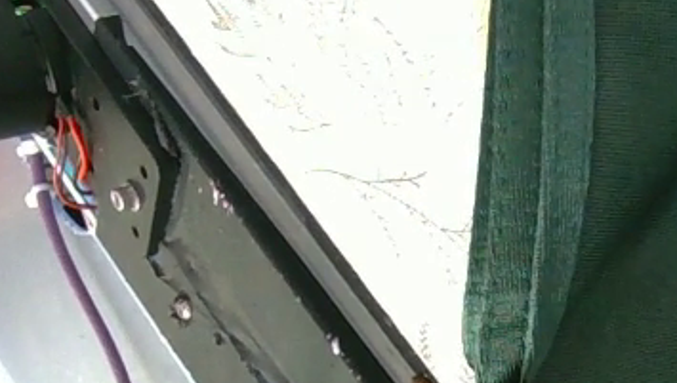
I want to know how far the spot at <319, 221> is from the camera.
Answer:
0.292 m
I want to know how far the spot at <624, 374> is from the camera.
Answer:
0.157 m
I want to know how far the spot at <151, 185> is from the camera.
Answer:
0.365 m
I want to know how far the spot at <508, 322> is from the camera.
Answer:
0.125 m
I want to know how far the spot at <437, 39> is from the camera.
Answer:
0.219 m
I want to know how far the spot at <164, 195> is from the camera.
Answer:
0.369 m
